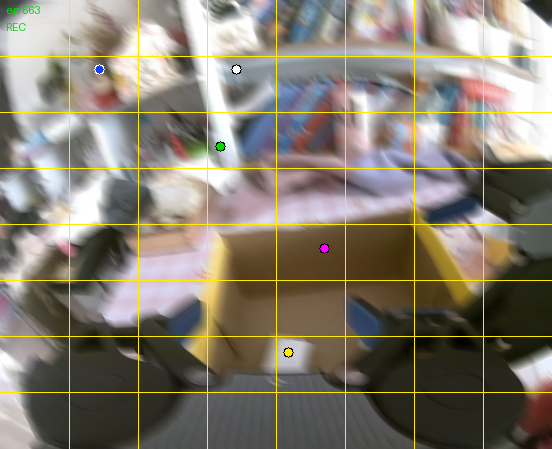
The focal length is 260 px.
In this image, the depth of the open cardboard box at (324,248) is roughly thirty centimetres.
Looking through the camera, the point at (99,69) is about fifty-five centimetres away.
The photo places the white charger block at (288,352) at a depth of twenty-five centimetres.
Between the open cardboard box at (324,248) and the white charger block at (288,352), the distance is twelve centimetres.
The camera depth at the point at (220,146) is fifty-six centimetres.
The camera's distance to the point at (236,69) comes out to sixty-seven centimetres.
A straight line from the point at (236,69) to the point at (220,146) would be thirty-three centimetres long.
